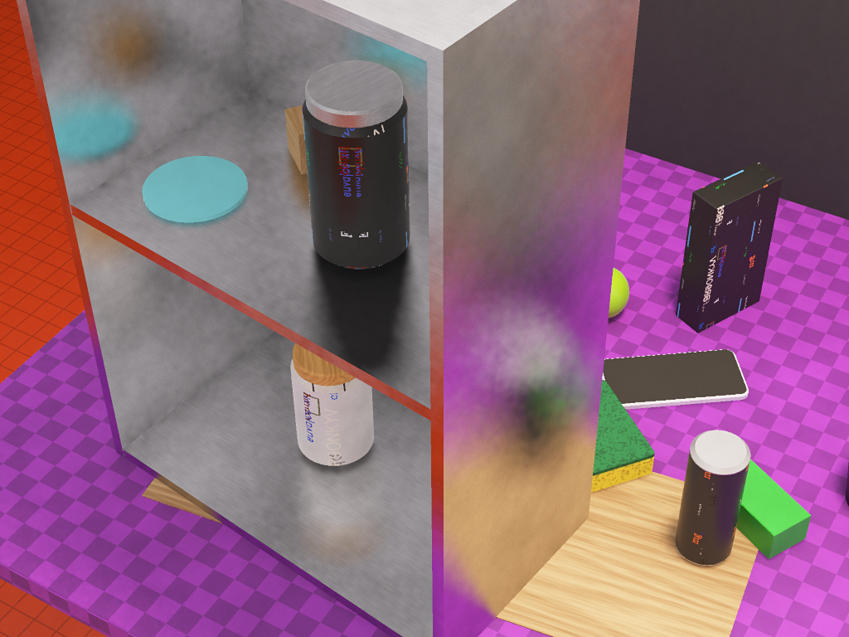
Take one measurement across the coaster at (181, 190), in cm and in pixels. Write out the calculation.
Real size ~ 8.9 cm
Opposite edges: (142, 196), (246, 181)
Apparent size = sqrt((246 - 142)**2 + (196 - 181)**2) = 105 px
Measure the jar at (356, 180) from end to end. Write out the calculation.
Real size ~ 16.5 cm
Opposite edges: (354, 60), (358, 268)
Apparent size = sqrt((358 - 354)**2 + (268 - 60)**2) = 208 px
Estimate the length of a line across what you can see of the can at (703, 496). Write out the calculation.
Real size ~ 5.2 cm
Opposite edges: (682, 493), (740, 502)
Apparent size = sqrt((740 - 682)**2 + (502 - 493)**2) = 59 px
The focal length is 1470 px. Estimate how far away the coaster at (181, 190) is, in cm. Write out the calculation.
Distance from the camera = focal length * real size / apparent size = 1470 * 8.9 / 105 = 124.6 cm
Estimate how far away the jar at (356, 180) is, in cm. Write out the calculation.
Distance from the camera = focal length * real size / apparent size = 1470 * 16.5 / 208 = 116.6 cm
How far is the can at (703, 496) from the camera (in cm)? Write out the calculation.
Distance from the camera = focal length * real size / apparent size = 1470 * 5.2 / 59 = 129.6 cm
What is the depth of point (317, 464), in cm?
145.2
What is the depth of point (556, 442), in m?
1.267
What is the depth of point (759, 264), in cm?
159.9
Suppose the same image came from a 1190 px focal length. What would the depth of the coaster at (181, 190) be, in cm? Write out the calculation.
Distance from the camera = focal length * real size / apparent size = 1190 * 8.9 / 105 = 100.9 cm
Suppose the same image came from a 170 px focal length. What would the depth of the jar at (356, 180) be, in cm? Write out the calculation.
Distance from the camera = focal length * real size / apparent size = 170 * 16.5 / 208 = 13.5 cm
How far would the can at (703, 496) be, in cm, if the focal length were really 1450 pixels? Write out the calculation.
Distance from the camera = focal length * real size / apparent size = 1450 * 5.2 / 59 = 127.8 cm
